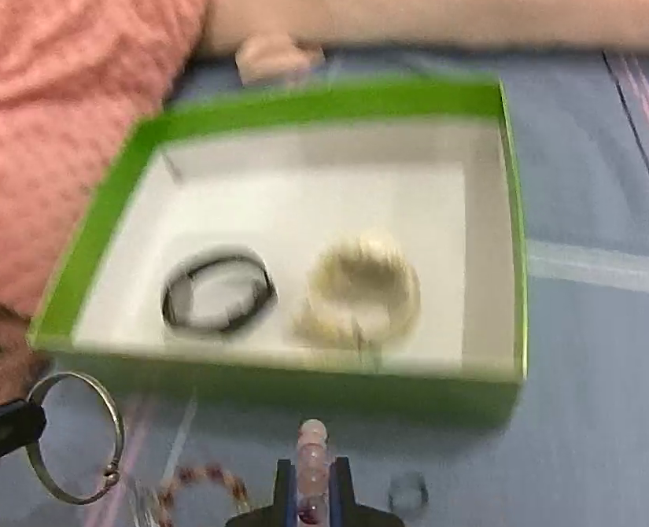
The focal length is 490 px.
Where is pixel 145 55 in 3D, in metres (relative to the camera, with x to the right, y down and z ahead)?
(-0.176, -0.219, 0.439)

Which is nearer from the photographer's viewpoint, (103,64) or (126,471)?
(126,471)

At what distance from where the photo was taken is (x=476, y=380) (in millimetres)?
188

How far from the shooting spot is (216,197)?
15.44 inches

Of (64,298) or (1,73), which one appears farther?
(1,73)

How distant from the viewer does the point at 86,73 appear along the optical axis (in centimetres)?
40.6

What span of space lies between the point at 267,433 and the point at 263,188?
198mm

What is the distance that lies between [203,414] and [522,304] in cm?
19.6

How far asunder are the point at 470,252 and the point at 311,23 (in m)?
0.301

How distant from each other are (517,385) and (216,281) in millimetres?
221

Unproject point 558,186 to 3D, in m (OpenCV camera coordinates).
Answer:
(0.168, -0.061, 0.319)

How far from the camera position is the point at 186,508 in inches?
9.65

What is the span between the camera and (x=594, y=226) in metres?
0.293

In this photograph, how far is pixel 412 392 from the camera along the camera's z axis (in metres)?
0.210

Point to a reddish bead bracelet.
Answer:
[201,499]

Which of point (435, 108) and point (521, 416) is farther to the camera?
point (435, 108)

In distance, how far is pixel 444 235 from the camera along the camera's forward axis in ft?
1.030

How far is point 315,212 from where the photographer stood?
0.353 metres
